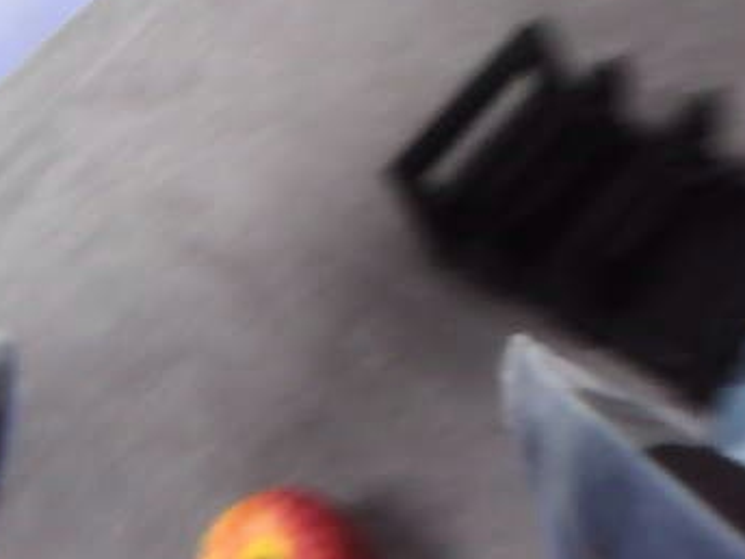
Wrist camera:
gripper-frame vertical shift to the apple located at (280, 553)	8 inches down.
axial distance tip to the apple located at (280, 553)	8 inches.
